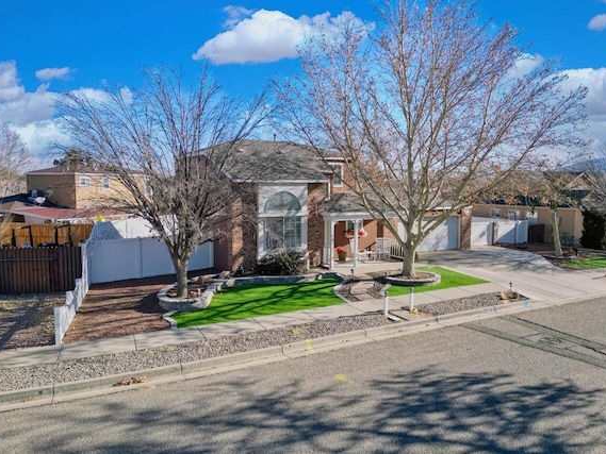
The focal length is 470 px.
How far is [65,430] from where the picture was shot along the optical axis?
6.73 meters

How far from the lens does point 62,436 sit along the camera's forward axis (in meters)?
6.54

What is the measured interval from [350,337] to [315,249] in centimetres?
999

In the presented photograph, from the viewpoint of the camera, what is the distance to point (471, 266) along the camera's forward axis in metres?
20.5

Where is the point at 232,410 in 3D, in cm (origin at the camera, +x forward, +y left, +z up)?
(719, 107, -282)

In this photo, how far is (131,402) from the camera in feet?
25.1

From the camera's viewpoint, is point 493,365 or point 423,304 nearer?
point 493,365

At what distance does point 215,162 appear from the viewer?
13.7 meters

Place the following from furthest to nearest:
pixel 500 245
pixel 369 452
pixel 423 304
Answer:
pixel 500 245, pixel 423 304, pixel 369 452

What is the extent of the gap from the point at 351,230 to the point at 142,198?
1165cm

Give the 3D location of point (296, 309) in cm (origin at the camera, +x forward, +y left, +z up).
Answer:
(1317, 18, -234)

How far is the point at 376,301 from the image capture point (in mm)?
14080

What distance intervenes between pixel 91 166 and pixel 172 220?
262 cm

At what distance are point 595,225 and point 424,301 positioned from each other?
18.7 metres

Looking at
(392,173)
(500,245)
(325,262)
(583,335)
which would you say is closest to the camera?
(583,335)

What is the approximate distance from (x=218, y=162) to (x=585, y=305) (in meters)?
11.9

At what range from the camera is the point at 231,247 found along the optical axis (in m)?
18.7

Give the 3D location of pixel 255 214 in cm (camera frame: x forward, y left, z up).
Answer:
(1643, 168, 45)

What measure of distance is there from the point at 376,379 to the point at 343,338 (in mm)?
2450

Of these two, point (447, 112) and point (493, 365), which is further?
point (447, 112)

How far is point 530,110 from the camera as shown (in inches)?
588

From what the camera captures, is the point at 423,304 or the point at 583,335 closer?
the point at 583,335

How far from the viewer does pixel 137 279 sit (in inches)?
718
